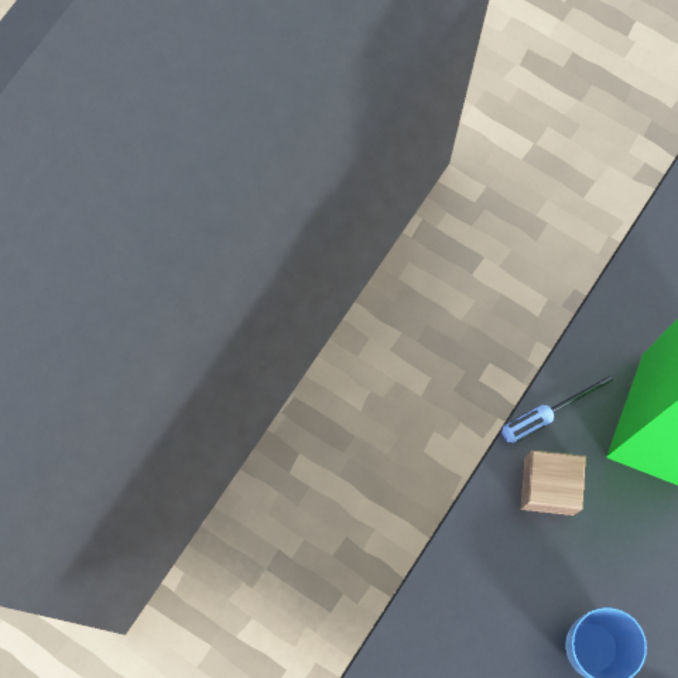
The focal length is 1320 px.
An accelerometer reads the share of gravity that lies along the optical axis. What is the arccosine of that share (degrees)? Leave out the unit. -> 15
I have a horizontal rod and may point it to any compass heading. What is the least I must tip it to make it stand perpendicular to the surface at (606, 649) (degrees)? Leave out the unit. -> 90
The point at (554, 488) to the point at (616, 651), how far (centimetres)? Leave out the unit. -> 13
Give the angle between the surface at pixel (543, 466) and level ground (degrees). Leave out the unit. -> 0
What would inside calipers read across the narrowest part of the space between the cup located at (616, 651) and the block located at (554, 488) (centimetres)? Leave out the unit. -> 7
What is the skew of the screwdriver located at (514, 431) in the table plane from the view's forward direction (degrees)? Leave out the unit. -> 58
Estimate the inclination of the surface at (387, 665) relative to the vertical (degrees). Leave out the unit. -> 90
